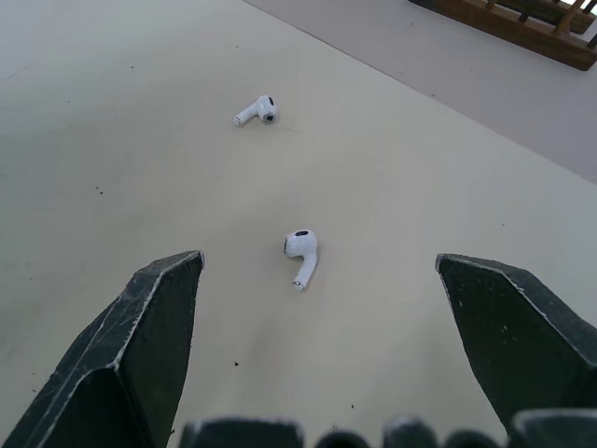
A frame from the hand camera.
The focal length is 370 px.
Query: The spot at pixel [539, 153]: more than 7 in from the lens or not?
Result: yes
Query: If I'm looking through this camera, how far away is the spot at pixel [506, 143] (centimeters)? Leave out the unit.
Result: 26.2
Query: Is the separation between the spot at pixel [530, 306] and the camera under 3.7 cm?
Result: no
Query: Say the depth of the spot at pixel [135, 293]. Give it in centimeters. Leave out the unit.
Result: 7.0
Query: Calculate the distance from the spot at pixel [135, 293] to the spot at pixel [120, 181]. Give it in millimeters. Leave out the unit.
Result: 129
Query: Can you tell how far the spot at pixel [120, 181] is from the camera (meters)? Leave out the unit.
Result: 0.180
